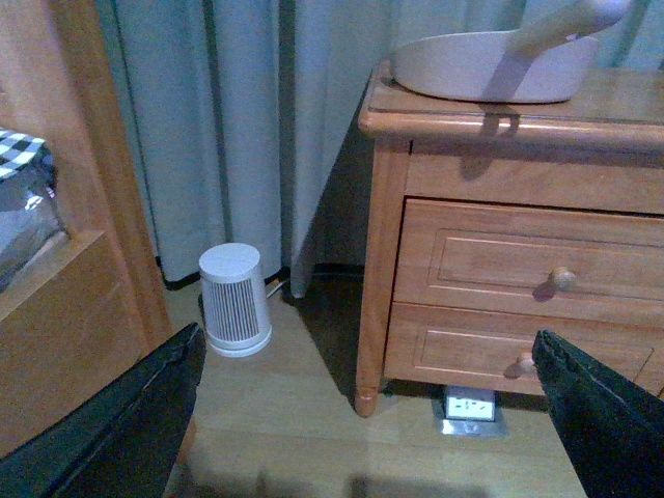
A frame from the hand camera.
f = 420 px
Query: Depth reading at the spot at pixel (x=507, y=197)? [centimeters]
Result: 42.2 centimetres
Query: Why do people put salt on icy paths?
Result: Salt lowers the freezing point of water, which helps the ice melt.
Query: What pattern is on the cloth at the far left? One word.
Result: Checkered
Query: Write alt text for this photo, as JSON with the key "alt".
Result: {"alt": "A wooden chest of drawers in front of a blue-grey curtain, with a white cylinder on the floor nearby."}
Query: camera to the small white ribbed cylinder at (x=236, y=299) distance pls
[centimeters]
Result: 75.5 centimetres
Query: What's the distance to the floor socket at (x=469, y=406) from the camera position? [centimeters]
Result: 66.6 centimetres
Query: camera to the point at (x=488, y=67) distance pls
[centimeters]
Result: 40.0 centimetres
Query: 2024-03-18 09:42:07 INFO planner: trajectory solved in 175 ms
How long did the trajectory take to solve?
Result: The trajectory was solved in 175 ms.
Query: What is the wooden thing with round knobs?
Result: It is a chest of drawers.
